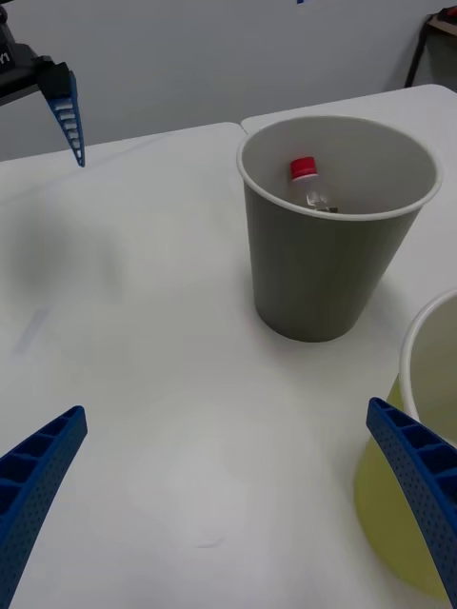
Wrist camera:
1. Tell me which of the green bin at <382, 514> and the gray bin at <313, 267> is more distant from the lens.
gray bin
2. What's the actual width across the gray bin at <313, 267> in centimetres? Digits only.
17.5
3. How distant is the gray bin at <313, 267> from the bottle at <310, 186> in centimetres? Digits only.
13.3
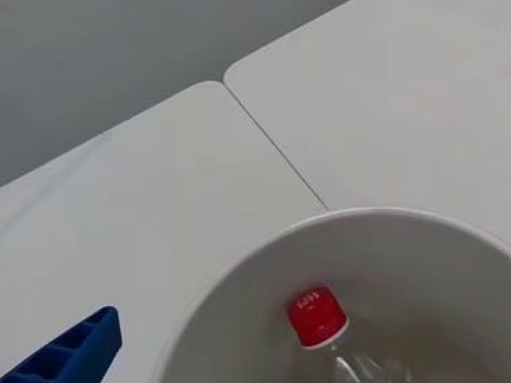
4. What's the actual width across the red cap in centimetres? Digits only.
3.0
